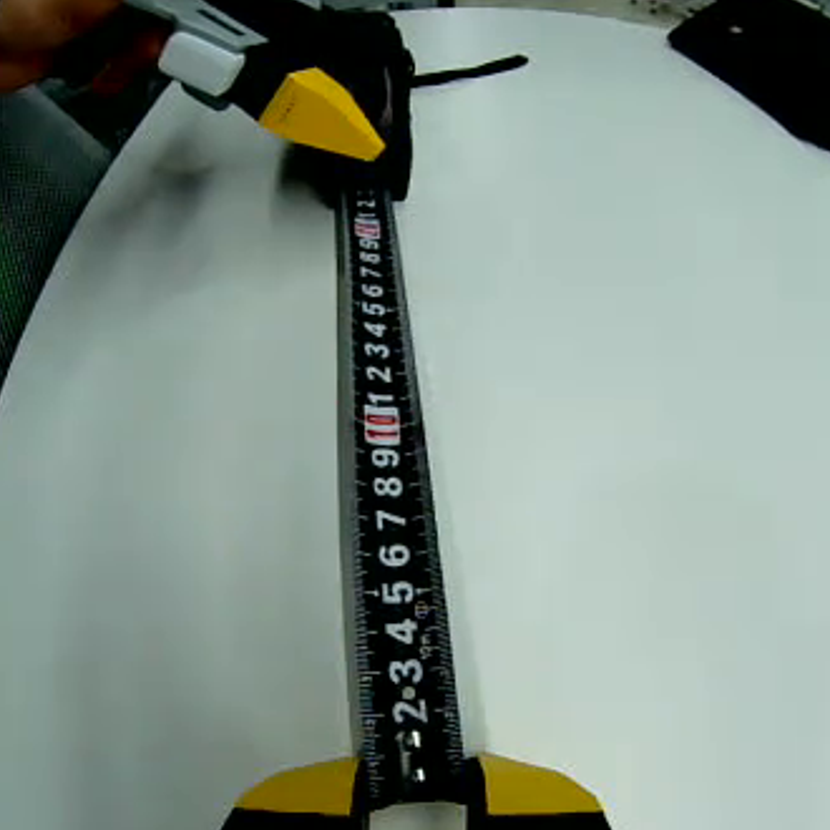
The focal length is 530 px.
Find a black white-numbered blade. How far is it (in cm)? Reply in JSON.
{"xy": [406, 705], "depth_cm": 11.1}
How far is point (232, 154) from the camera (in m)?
0.249
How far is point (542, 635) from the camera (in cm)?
14.0
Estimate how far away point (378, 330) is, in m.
0.164
